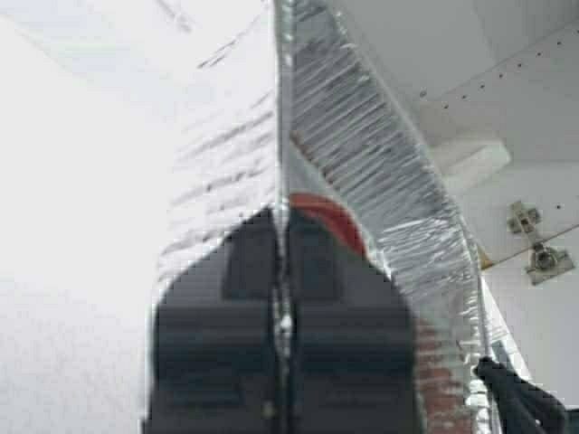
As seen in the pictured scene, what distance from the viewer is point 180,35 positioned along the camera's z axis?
771 mm
